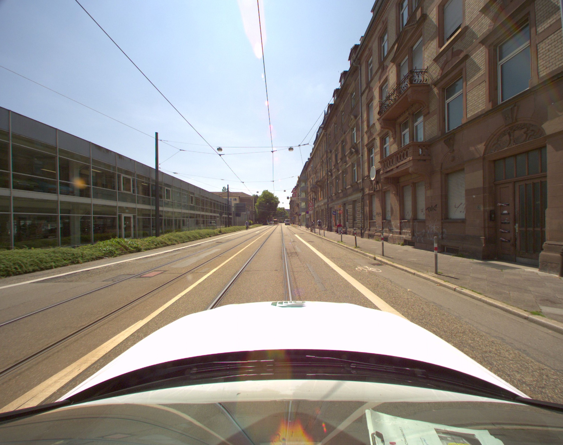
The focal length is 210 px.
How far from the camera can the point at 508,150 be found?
251 inches

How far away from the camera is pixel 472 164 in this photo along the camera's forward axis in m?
7.53

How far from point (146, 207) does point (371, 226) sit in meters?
20.5

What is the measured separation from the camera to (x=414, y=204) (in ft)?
36.2

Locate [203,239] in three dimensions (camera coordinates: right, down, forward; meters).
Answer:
(-7.42, 1.63, 19.11)

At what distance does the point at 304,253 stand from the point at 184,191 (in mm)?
24639

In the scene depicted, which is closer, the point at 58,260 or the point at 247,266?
the point at 247,266

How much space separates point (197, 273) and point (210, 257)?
295cm

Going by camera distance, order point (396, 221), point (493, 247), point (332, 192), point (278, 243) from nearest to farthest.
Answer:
point (493, 247) < point (396, 221) < point (278, 243) < point (332, 192)

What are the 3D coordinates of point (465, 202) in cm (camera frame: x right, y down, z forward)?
(677, -69, 794)

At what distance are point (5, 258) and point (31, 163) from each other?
12.3m

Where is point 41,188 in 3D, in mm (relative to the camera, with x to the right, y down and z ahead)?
(-14547, -1897, 12566)

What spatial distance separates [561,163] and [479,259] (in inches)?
130

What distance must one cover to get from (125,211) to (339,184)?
21.1 m

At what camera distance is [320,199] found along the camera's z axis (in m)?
35.6

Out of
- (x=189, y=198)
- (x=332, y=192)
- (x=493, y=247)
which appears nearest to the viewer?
(x=493, y=247)

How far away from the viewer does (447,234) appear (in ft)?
28.7

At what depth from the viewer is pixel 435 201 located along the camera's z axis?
9372 millimetres

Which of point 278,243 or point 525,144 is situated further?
point 278,243

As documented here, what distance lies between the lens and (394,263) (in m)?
7.43

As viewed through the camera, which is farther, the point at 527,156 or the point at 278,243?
the point at 278,243

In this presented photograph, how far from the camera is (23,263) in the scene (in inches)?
281

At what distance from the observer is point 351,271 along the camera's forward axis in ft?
21.2
